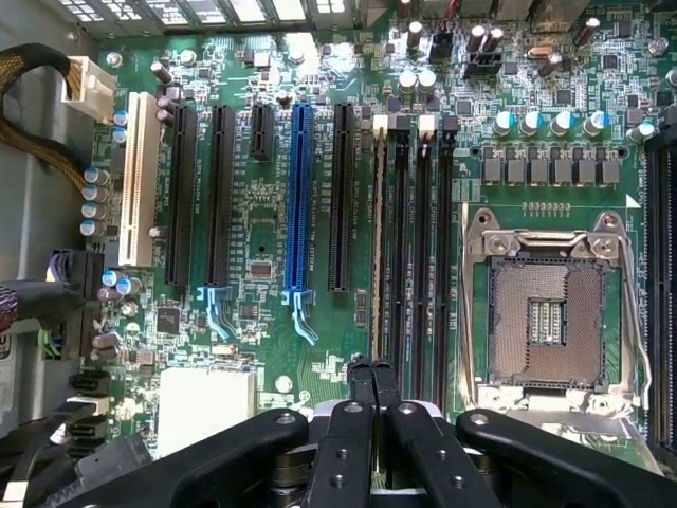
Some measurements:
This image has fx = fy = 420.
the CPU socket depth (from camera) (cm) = 18.9
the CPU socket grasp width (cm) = 7.8
